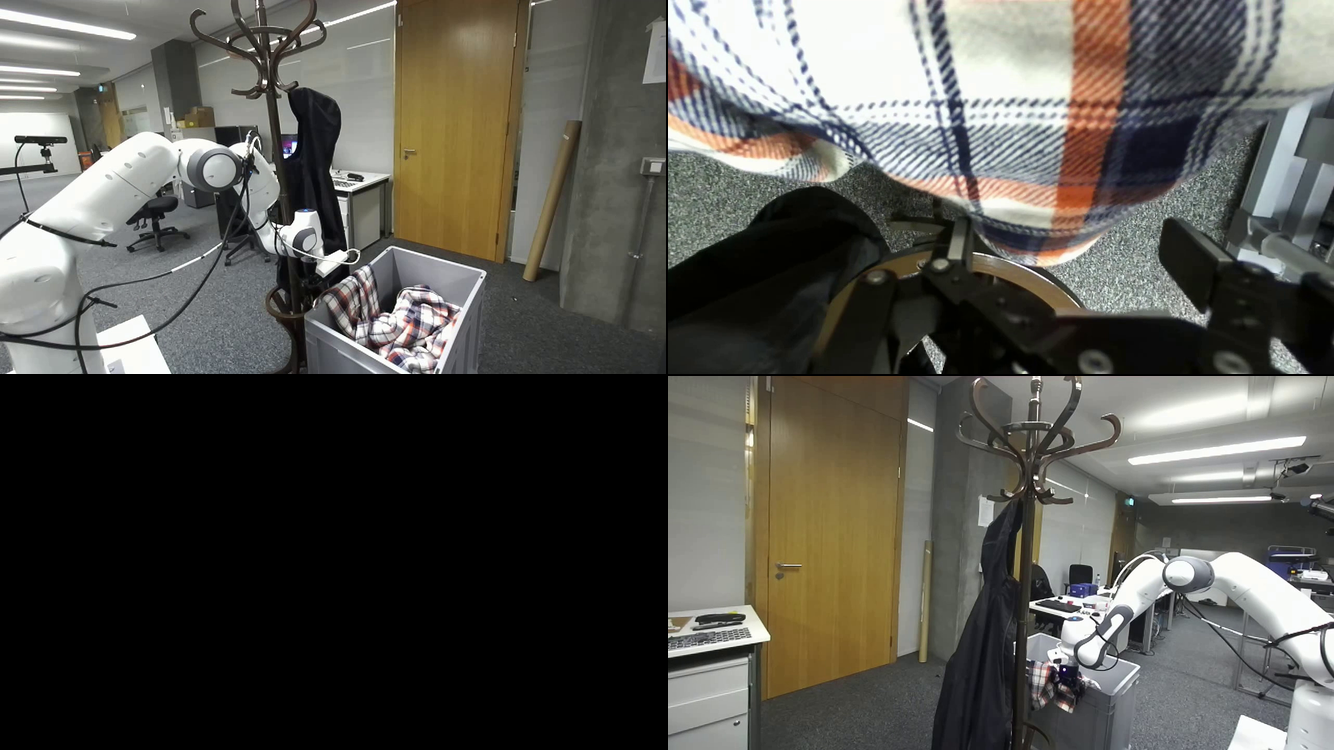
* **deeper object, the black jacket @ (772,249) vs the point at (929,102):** the black jacket @ (772,249)
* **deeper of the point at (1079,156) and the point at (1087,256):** the point at (1087,256)
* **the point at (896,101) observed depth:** 8.9 centimetres
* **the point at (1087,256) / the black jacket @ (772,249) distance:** 71.9 centimetres
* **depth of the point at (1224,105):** 8.8 centimetres
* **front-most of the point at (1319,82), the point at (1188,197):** the point at (1319,82)
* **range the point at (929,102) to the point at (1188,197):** 89.5 centimetres
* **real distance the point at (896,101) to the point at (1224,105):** 8.1 centimetres
